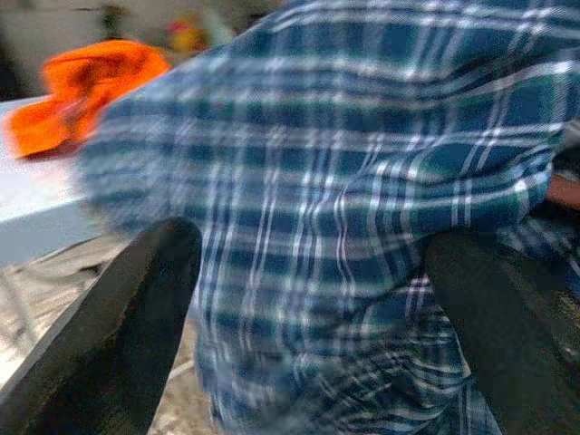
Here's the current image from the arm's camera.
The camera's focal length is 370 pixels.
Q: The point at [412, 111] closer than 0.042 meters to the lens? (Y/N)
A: N
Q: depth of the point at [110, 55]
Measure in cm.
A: about 46.3 centimeters
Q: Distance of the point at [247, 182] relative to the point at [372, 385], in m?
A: about 0.075 meters
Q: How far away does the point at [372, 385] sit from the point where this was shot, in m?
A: about 0.115 meters
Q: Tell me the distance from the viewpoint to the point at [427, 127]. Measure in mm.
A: about 96 millimeters
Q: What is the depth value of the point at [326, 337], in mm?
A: about 115 millimeters
